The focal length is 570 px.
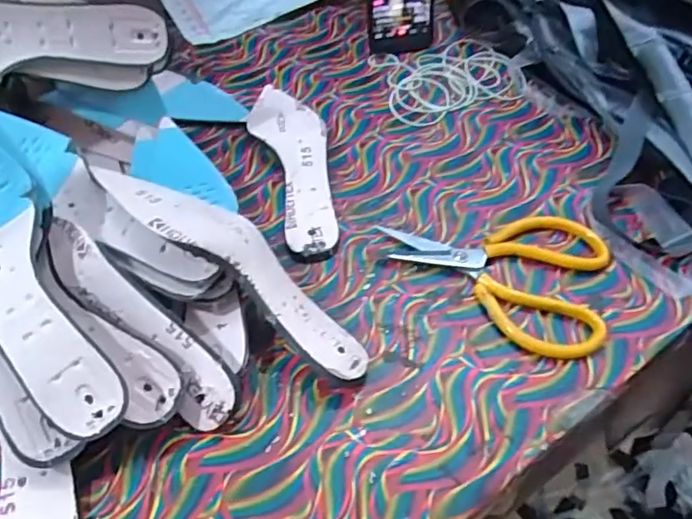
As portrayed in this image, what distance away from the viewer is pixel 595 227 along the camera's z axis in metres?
0.495

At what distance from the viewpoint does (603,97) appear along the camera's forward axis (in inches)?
22.12

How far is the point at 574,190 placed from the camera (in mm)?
528

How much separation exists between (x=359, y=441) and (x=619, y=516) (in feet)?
2.679

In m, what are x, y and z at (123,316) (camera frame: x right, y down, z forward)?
(-0.150, 0.038, 0.384)

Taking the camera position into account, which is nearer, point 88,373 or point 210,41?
point 88,373

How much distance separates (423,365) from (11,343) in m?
0.270

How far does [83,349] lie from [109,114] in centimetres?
23.5

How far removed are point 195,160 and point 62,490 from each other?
27.8cm

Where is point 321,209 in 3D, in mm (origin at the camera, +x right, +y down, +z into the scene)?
(-21, -44, 504)

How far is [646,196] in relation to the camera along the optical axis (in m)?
0.491

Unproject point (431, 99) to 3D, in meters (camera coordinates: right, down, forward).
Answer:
(0.092, -0.173, 0.616)

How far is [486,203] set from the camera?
523 mm

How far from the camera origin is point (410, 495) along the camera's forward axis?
36.1cm

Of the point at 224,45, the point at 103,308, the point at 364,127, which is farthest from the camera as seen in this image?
the point at 224,45

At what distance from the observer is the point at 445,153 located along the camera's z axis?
56.5 cm

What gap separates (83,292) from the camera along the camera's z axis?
1.249 feet

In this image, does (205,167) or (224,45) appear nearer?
(205,167)

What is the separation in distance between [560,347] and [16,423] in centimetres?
36.8

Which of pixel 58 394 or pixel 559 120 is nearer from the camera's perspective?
pixel 58 394

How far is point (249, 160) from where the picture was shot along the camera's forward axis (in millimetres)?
559

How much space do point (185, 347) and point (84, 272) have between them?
0.278 feet

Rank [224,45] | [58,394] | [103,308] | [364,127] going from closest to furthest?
[58,394]
[103,308]
[364,127]
[224,45]
